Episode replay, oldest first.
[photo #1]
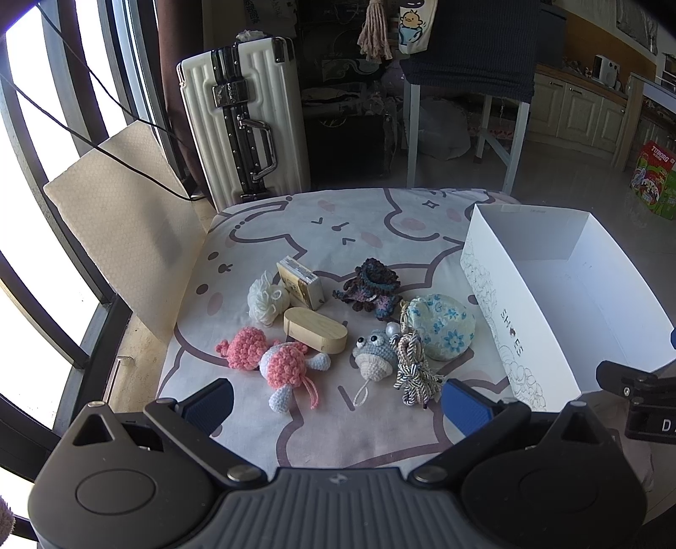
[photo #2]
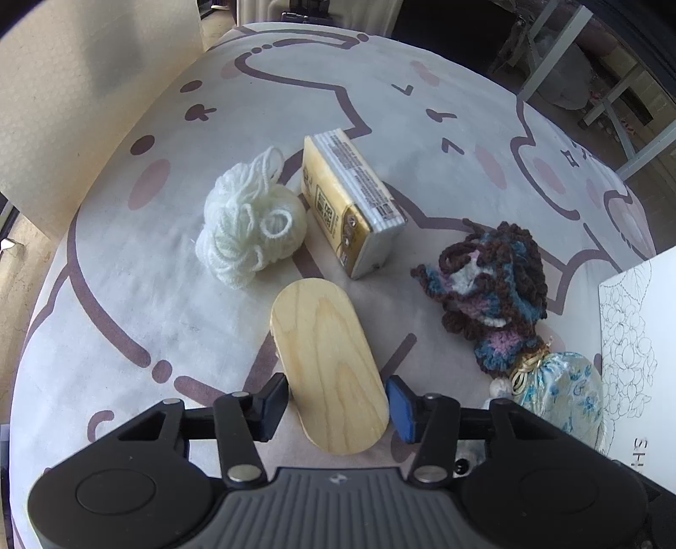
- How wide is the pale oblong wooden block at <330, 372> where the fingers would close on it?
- Looks like 4.1cm.
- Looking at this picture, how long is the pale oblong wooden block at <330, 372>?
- It measures roughly 8.8cm.
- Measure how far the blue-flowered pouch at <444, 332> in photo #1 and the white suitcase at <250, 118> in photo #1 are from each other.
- About 55.3cm, straight-line.
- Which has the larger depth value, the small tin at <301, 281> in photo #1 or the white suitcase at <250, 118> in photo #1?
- Looks like the white suitcase.
